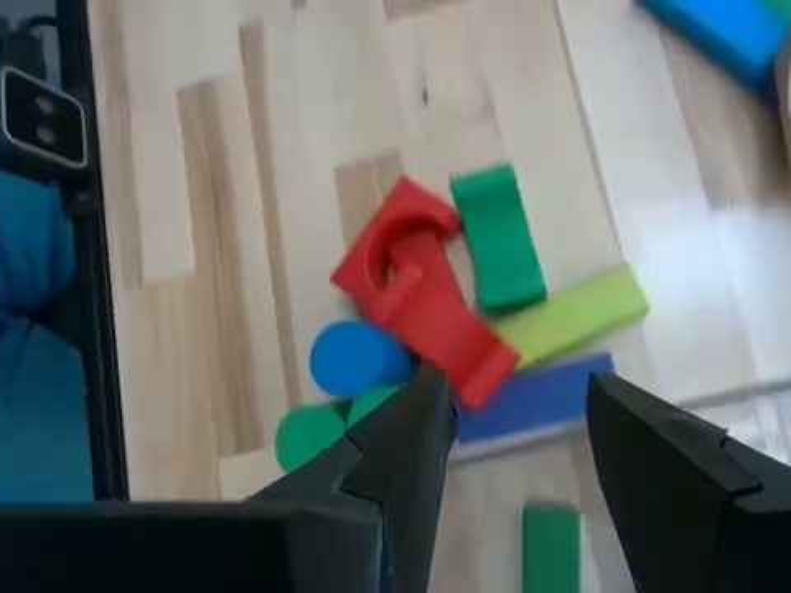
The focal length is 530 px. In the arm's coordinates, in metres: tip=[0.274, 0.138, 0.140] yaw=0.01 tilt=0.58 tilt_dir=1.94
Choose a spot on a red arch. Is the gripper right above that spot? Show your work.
Red arch: pixel (414, 280)
Spot straight below the gripper: (561, 394)
Gap right in the image: about -0.058 m
Gap up in the image: about 0.046 m
Image right, in the arm's axes = (cos(yaw), sin(yaw)) = (cos(0.01), sin(0.01)) = (1.000, 0.010)
Image up, in the arm's axes = (-sin(yaw), cos(yaw)) = (-0.010, 1.000)
Move = gap right * image right + gap up * image up = -0.058 * (1.000, 0.010) + 0.046 * (-0.010, 1.000) = (-0.058, 0.045) m
Target = tip + move = (0.274, 0.138) + (-0.058, 0.045) = (0.216, 0.183) m
Length of the move = sqrt((-0.058)^2 + 0.045^2) = 0.073 m
Lined up (within 0.02 m)? 0.073 >= 0.02, so no
